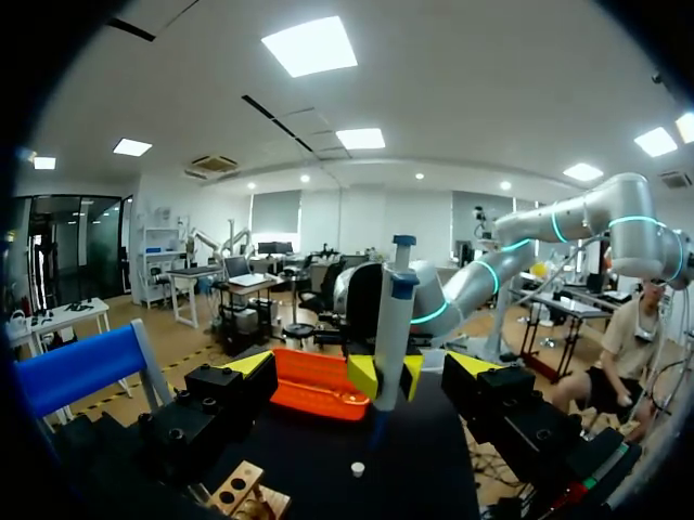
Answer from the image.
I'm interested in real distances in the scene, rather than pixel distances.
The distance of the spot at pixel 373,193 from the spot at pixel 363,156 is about 1.55 metres.
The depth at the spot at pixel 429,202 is 4.89 metres.
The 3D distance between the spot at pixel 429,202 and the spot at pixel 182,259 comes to 5.61 metres.
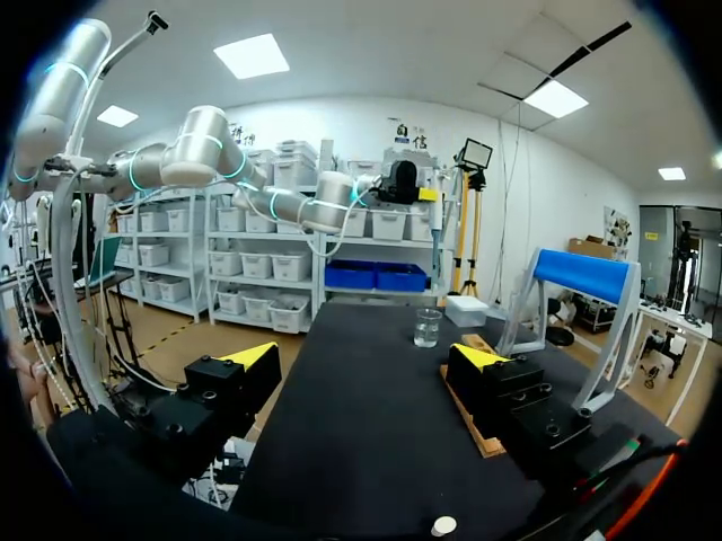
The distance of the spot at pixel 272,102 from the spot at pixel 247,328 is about 2.66 metres.
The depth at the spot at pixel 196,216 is 2.09 metres.
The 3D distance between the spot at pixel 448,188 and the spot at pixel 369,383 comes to 1.91 metres.
